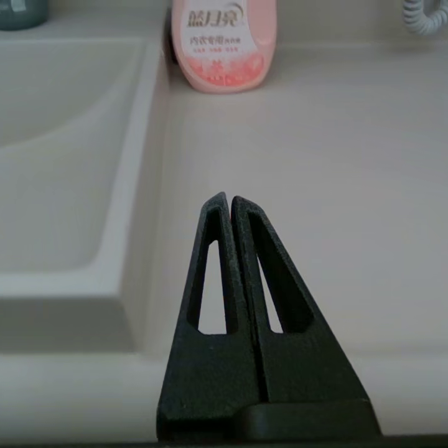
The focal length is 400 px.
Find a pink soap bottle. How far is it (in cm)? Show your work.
Pixel: (222, 45)
Edge pixels: (173, 46), (274, 46)
Apparent span = 274 - 173 = 101 px
Physical span ≈ 10.2 cm
Depth = focal length · physical span / apparent span = 400 · 10.2 / 101 = 40.4 cm
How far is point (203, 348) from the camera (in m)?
0.078
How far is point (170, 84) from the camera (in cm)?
44.4
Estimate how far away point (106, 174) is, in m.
0.382
